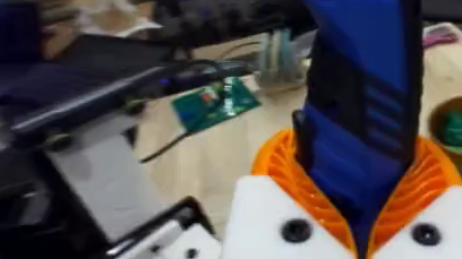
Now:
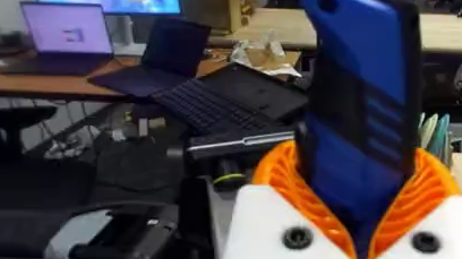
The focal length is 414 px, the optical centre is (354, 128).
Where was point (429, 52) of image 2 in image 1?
out of view
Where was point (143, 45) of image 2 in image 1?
out of view
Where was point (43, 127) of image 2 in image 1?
out of view
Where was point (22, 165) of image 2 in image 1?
out of view
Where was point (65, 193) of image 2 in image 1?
out of view
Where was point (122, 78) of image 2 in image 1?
out of view
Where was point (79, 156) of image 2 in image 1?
out of view
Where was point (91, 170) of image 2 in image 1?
out of view
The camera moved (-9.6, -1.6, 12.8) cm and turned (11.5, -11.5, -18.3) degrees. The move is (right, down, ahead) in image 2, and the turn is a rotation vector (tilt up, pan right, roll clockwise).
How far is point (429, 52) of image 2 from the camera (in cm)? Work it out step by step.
Same point in image 1: out of view, so can't triangulate
Depth by eye ≈ 219.7 cm
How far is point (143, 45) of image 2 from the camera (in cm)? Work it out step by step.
Same point in image 1: out of view, so can't triangulate
Depth by eye ≈ 193.5 cm
